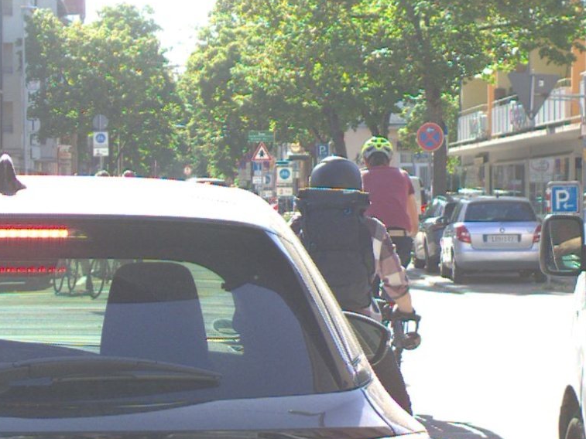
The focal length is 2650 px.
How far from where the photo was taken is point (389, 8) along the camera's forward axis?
60821mm

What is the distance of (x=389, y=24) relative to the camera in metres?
59.9

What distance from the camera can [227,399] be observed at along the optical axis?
15.5ft

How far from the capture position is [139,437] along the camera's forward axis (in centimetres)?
459

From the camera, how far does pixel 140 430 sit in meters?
4.54

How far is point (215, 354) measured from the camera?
480cm

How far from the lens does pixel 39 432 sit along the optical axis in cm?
459

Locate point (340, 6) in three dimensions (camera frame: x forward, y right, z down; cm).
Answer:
(5887, 104, -469)

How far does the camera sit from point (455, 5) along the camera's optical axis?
55317 mm

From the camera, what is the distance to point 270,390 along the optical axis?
4781mm
